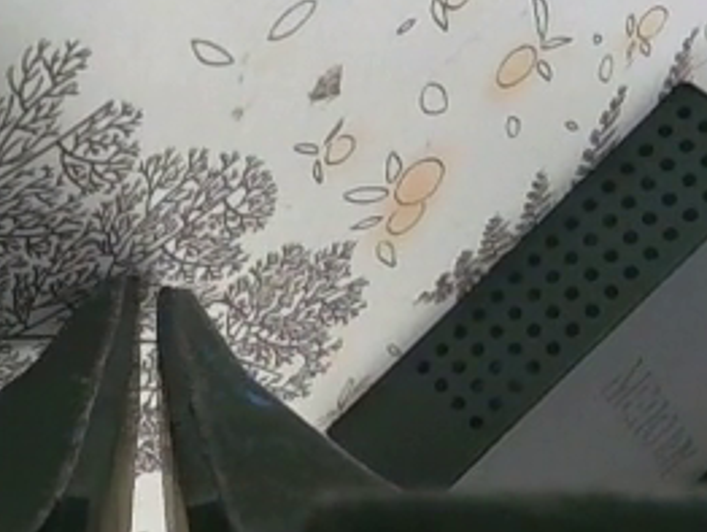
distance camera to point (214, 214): 0.149 m.
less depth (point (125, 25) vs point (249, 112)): Point (125, 25).
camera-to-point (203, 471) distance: 0.086 m.
